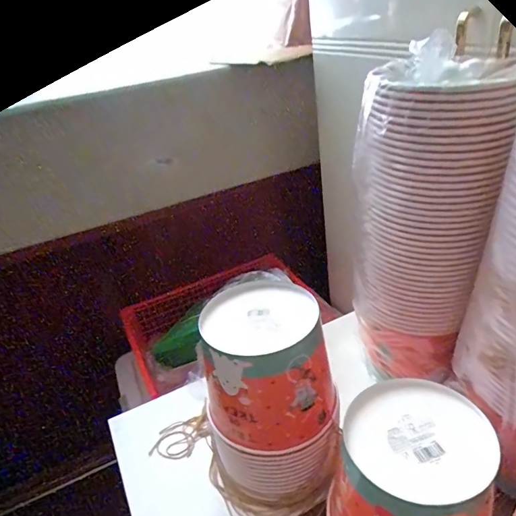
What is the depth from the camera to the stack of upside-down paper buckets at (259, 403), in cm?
49.7
